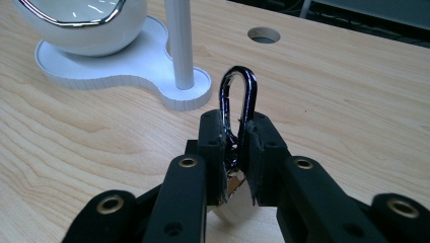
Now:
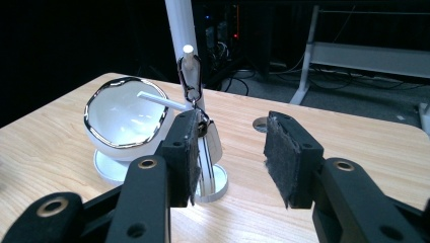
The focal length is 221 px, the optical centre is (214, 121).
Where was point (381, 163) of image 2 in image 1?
[398, 85]
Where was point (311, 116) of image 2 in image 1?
[319, 31]
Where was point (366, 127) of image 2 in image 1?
[383, 47]
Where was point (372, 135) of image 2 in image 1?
[390, 56]
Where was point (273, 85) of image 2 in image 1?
hidden
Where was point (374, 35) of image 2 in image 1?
out of view
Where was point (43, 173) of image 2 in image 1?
out of view
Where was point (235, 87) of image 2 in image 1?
hidden
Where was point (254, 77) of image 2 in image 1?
hidden
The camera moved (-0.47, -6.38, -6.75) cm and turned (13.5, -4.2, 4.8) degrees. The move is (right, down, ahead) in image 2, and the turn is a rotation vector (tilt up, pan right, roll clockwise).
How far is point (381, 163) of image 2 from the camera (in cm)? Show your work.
Match in image 1: (398, 85)
Lens distortion: small
Without the rotation = (398, 85) rotated by (-13.5, 4.2, -4.8) degrees = (422, 120)
Shift in y = 120 - 163 = -43 px
Pixels from centre = 120 - 121 = -1 px
Depth = (focal length * move down - pixels from centre * move ahead) / shift = (221 * (-6.38) - (-1) * (-6.75)) / (-43) = (-1409.98 - 6.75) / (-43) = -1416.73 / (-43) = 32.9 cm
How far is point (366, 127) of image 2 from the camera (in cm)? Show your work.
Match in image 1: (383, 47)
Lens distortion: small
Without the rotation = (383, 47) rotated by (-13.5, 4.2, -4.8) degrees = (395, 85)
Shift in y = 85 - 127 = -42 px
Pixels from centre = 85 - 121 = -36 px
Depth = (focal length * move down - pixels from centre * move ahead) / shift = (221 * (-6.38) - (-36) * (-6.75)) / (-42) = (-1409.98 - 243) / (-42) = -1652.98 / (-42) = 39.4 cm
